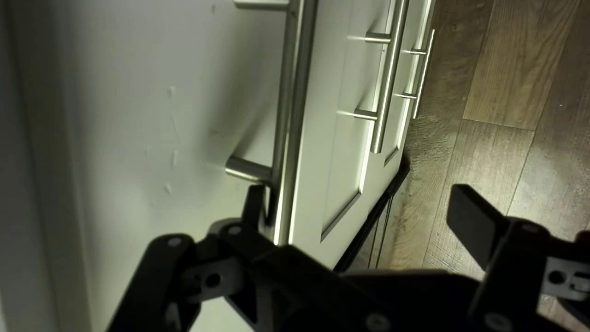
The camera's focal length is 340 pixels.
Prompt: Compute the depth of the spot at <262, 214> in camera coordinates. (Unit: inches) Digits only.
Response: 5.2

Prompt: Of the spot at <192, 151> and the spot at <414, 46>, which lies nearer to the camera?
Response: spot at <192, 151>

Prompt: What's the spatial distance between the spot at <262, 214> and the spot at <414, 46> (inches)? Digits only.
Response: 23.5

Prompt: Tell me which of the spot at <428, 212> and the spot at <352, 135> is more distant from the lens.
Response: spot at <428, 212>

